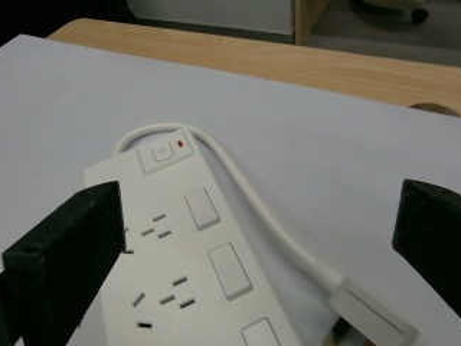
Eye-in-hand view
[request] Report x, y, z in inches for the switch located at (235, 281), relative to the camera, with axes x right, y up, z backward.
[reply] (0.1, -2.2, -6.3)
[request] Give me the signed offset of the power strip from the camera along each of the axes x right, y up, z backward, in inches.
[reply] (-0.9, -2.5, -6.3)
